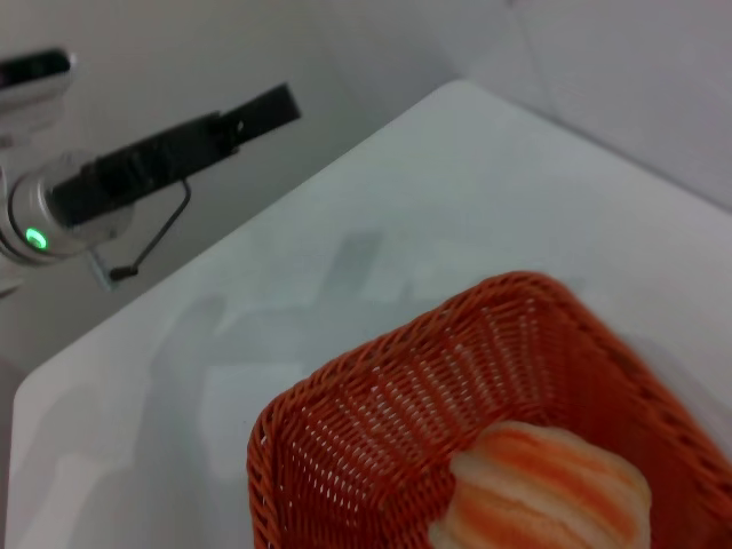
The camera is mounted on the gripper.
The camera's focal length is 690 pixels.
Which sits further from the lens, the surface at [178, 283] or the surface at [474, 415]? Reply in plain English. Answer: Farther: the surface at [178, 283]
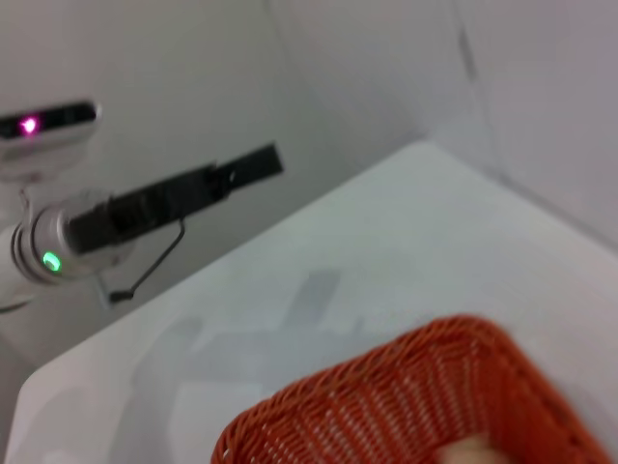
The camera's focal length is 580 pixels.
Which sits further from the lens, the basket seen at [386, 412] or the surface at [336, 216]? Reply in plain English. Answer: Farther: the surface at [336, 216]
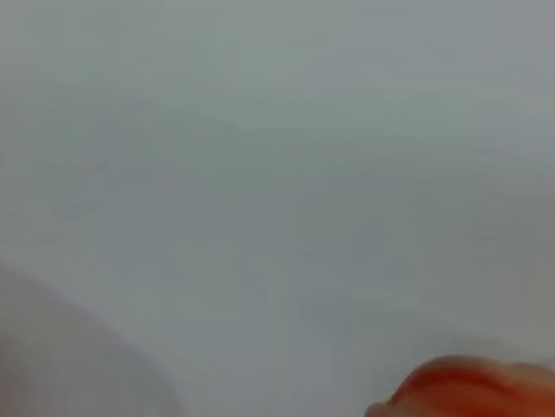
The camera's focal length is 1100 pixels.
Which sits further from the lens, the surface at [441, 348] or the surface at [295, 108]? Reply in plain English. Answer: Farther: the surface at [295, 108]
